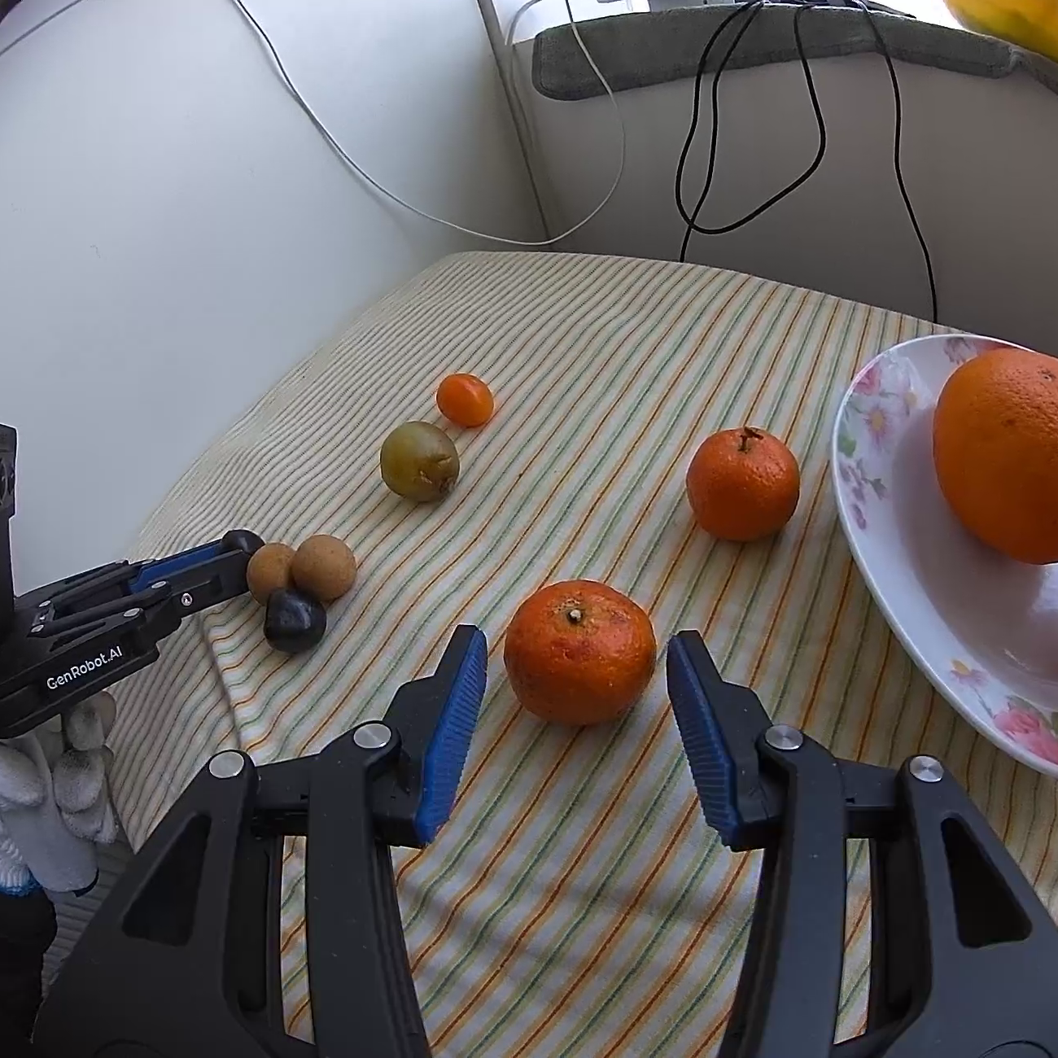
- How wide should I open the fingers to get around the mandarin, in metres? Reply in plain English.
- The breadth of the mandarin is about 0.037m.
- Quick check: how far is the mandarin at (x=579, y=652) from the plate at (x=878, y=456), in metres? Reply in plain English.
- The 3D distance between the mandarin and the plate comes to 0.115m.
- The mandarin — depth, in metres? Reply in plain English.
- The mandarin appears at a camera distance of 0.110m.
